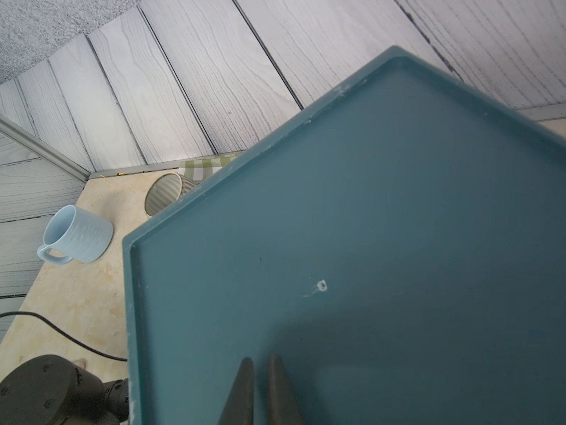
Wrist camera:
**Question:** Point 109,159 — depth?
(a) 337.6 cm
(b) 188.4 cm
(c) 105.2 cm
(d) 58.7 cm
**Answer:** d

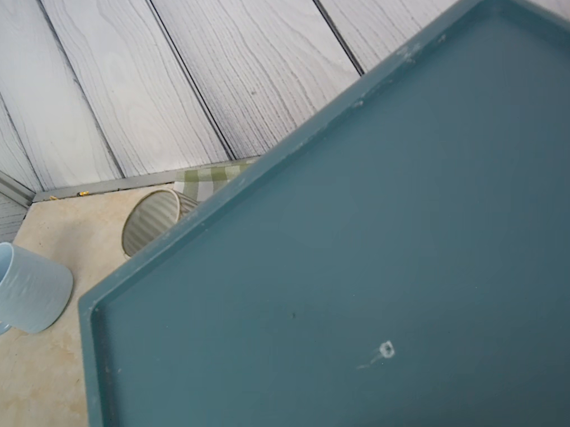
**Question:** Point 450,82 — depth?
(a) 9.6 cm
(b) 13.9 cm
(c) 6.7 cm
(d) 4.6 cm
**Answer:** b

